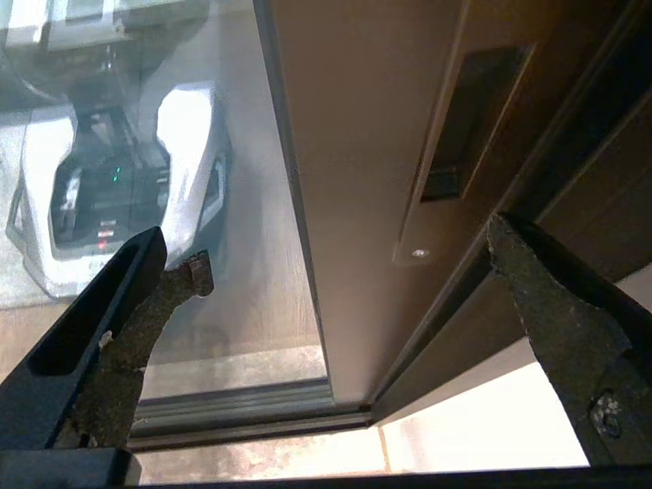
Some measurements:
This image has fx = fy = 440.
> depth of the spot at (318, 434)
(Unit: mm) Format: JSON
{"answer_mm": 1086}
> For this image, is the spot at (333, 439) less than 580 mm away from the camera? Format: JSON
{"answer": false}
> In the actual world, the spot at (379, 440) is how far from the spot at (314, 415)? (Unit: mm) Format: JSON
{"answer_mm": 165}
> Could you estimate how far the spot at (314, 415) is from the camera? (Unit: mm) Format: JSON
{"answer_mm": 1092}
